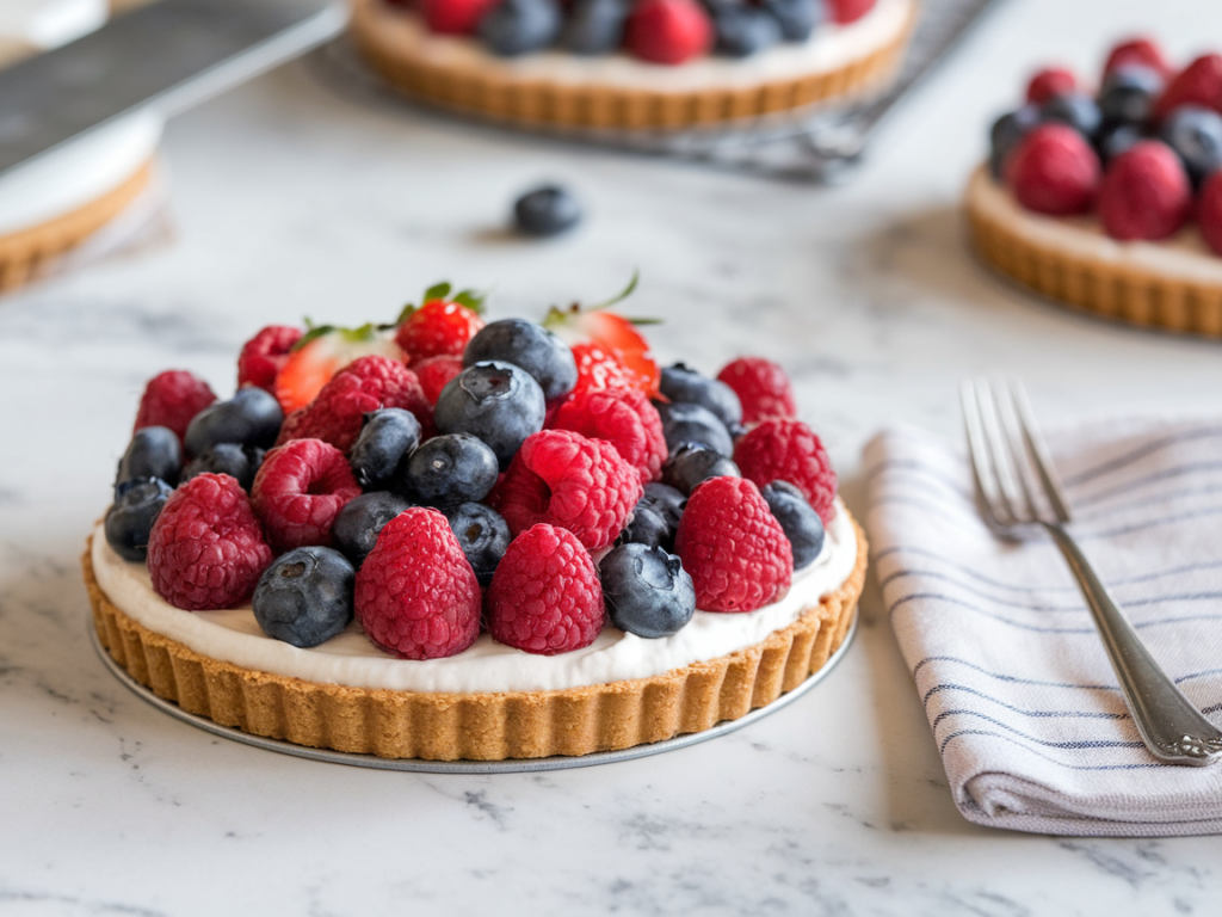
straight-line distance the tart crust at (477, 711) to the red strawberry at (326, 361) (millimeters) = 83
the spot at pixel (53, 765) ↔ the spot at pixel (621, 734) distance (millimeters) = 98
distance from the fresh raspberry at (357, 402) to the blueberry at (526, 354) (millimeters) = 32
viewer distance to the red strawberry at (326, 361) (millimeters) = 407
